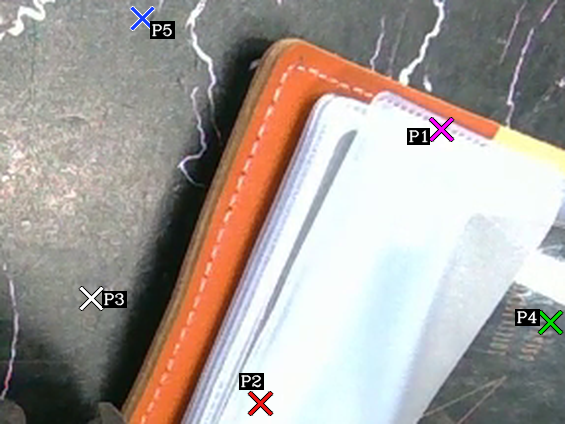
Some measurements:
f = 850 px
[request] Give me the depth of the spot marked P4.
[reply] 7.0 in
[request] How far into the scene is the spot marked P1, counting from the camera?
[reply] 6.2 in
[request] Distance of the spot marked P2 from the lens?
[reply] 6.3 in
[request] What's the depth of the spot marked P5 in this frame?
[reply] 5.2 in
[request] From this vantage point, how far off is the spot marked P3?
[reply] 5.6 in
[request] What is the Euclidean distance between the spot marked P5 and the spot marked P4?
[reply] 3.9 in
